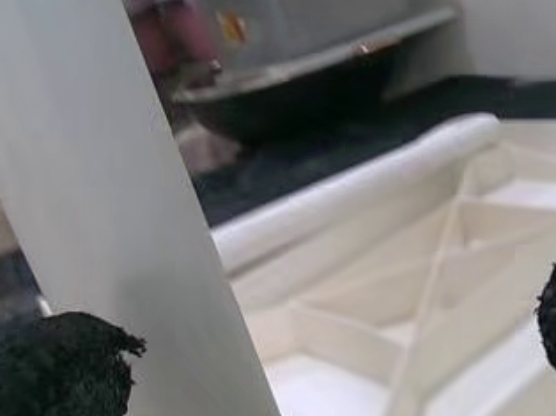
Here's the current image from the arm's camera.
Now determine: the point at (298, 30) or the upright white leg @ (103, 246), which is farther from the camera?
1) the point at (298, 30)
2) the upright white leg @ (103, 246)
1
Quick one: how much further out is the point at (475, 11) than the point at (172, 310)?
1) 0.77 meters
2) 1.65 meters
1
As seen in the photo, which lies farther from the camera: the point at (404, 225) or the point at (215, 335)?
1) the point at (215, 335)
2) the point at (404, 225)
2
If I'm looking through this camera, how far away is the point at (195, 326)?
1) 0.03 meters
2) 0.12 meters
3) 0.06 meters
2
